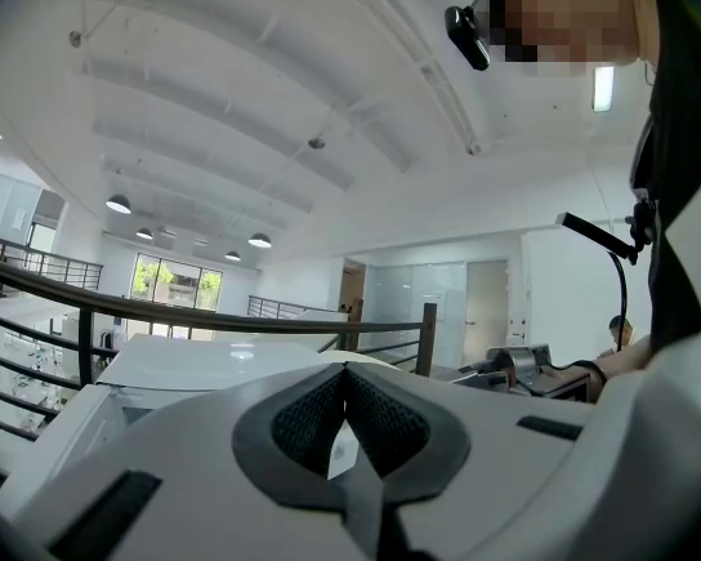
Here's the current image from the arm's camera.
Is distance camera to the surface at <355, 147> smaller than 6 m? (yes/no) yes
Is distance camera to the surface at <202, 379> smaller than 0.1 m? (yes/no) no
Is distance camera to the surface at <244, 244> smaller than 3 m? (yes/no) no
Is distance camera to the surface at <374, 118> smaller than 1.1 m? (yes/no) no
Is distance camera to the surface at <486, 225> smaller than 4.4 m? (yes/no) yes
